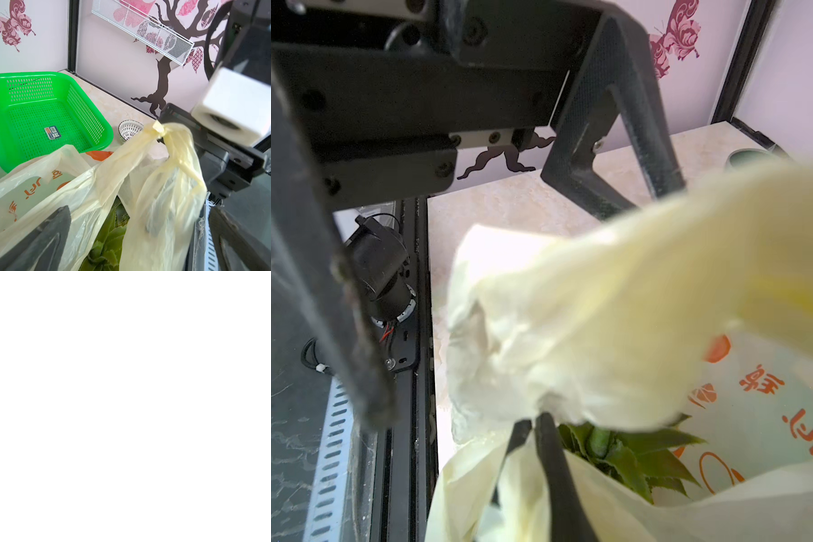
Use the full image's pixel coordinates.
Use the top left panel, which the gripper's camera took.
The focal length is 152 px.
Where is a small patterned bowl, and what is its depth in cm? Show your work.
Location: (129, 128)
Endpoints: (119, 135), (137, 121)
Span in pixels = √((137 - 119)² + (135 - 121)²) = 23 px
Real span ≈ 8.6 cm
Depth = focal length · real span / span in pixels = 152 · 8.6 / 23 = 56.8 cm
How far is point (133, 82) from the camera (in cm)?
78.3
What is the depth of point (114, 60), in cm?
76.0
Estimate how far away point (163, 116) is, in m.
0.153
